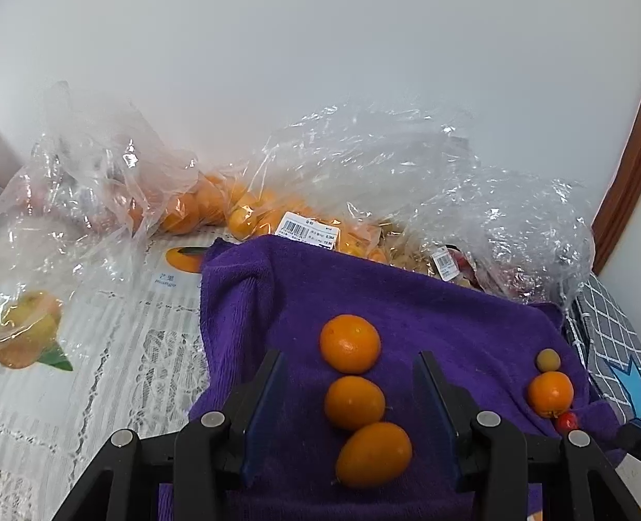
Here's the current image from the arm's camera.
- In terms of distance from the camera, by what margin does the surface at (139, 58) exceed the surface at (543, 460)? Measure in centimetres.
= 23.0
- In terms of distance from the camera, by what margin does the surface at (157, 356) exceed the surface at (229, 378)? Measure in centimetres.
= 3.4
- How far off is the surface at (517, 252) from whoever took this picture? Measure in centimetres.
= 36.0
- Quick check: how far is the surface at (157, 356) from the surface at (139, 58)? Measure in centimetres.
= 34.4
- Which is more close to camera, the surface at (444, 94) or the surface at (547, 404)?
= surface at (547, 404)
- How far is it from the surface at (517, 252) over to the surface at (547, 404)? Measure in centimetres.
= 22.4
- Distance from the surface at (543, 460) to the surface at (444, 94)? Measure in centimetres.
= 43.3
